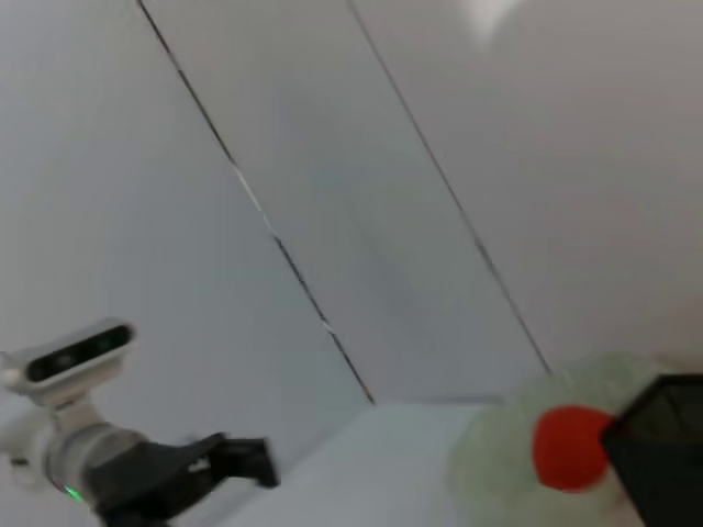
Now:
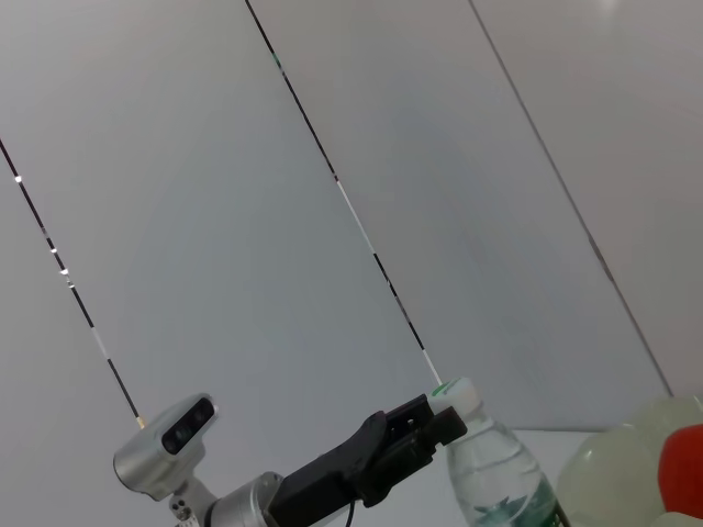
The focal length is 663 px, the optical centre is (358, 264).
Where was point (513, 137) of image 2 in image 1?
[402, 138]
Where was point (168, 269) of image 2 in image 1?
[65, 266]
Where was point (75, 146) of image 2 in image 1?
out of view
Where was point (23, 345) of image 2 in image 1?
out of view
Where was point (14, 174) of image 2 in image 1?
out of view
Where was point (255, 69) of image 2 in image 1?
[144, 54]
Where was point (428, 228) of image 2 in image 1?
[328, 217]
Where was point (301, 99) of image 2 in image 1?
[194, 85]
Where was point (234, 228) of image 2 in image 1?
[132, 221]
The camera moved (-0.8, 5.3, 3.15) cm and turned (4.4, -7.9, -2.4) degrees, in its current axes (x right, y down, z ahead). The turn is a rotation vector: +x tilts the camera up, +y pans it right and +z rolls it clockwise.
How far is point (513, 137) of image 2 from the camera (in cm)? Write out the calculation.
Same point in image 1: (402, 138)
Lens distortion: small
Corrected for the turn = (402, 138) rotated by (-4.4, 7.9, 2.4) degrees = (498, 192)
Shift in y = 192 − 137 = 55 px
Pixels from centre = 192 − 264 = -72 px
Depth = (focal length × move down − pixels from centre × move ahead) / shift = (663 × 5.3 − (-72) × 3.15) / 55 = (3513.9 − (-226.8)) / 55 = 3740.7 / 55 = 68.0 cm
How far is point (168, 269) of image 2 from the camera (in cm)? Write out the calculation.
Same point in image 1: (65, 266)
Lens distortion: small
Corrected for the turn = (65, 266) rotated by (-4.4, 7.9, 2.4) degrees = (167, 306)
Shift in y = 306 − 269 = 37 px
Pixels from centre = 306 − 264 = 42 px
Depth = (focal length × move down − pixels from centre × move ahead) / shift = (663 × 5.3 − 42 × 3.15) / 37 = (3513.9 − 132.3) / 37 = 3381.6 / 37 = 91.4 cm
